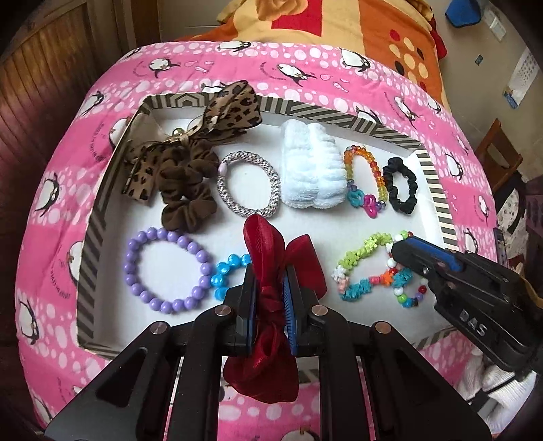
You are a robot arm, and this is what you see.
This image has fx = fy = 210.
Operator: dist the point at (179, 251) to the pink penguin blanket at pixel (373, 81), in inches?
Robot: Just about 13.8 in.
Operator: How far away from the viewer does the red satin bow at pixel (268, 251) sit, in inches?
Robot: Approximately 4.4 in.
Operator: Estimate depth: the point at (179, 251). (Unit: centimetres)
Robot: It's about 14.5 cm away.
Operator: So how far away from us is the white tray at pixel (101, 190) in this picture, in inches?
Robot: It's 4.6 in away.
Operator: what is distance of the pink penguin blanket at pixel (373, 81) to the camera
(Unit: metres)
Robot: I'd say 0.244 m.
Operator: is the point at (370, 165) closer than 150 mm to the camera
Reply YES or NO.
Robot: NO.
